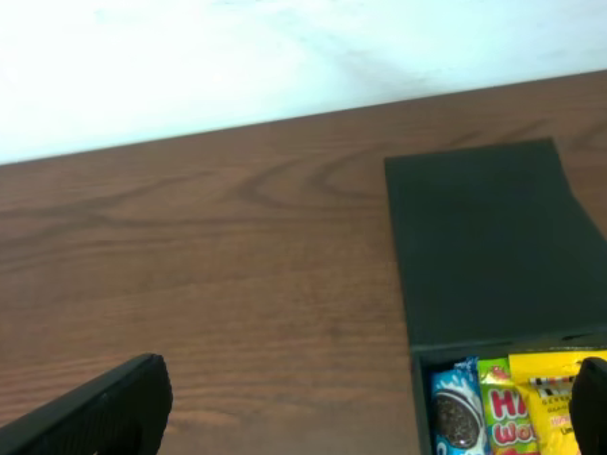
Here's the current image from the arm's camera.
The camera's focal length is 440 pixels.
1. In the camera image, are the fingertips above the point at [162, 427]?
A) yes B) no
A
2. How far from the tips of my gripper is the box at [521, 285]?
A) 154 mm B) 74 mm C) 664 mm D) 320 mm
D
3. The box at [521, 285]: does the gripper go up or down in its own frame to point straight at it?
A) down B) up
A
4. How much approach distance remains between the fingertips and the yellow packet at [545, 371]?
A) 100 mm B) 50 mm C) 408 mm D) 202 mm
D
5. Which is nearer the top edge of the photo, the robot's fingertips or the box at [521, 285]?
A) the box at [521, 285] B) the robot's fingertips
A
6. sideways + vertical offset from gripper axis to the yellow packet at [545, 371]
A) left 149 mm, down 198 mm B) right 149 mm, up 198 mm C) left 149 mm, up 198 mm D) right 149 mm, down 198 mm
D
